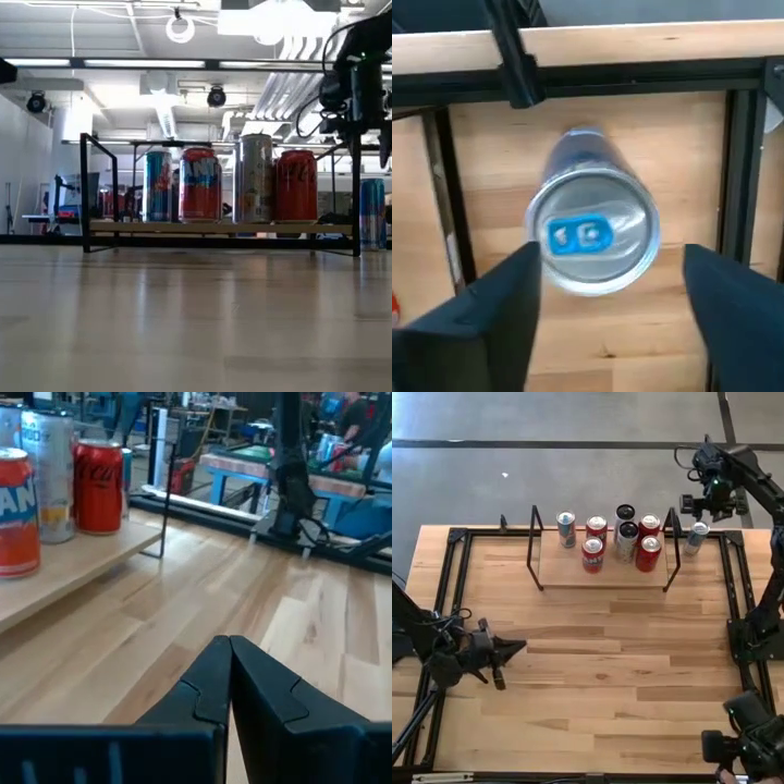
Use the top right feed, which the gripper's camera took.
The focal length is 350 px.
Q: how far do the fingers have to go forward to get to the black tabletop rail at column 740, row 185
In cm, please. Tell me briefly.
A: The black tabletop rail at column 740, row 185: 14.7 cm.
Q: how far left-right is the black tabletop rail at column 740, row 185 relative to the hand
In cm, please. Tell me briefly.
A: Roughly 9.9 cm right.
